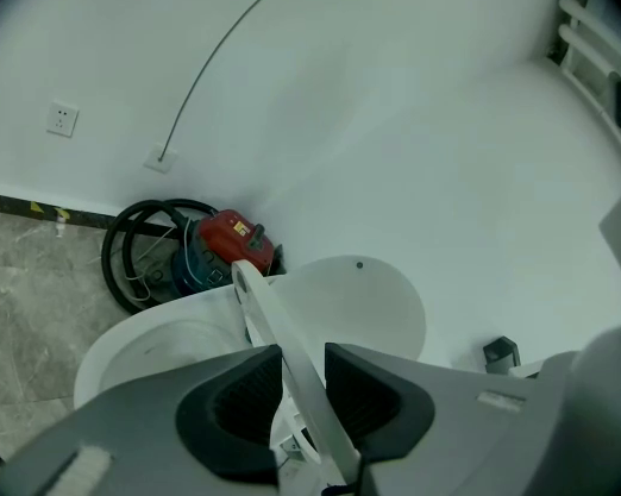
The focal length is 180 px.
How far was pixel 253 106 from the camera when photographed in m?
0.463

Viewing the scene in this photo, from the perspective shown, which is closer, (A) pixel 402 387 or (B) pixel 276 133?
(A) pixel 402 387

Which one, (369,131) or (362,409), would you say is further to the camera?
(369,131)

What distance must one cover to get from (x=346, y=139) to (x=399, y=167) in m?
0.272

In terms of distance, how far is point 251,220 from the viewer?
101.2 cm

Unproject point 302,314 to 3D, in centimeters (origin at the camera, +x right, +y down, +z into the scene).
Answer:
(-1.8, 16.1, 41.5)

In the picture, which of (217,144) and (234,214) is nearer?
(217,144)

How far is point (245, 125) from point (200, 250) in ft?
1.442

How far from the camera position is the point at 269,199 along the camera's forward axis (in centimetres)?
94.3

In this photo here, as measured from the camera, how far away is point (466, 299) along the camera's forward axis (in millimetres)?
540

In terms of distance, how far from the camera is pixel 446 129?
0.626 meters

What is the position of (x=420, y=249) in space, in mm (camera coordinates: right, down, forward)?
(431, 1, 644)

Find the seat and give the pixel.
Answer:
[271, 318]

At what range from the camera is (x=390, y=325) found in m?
0.371

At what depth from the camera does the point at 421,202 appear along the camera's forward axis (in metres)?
0.659

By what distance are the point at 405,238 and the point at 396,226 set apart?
5.9 centimetres

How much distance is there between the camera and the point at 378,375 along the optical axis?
2.42 inches

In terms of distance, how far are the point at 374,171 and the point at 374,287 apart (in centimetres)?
58.0
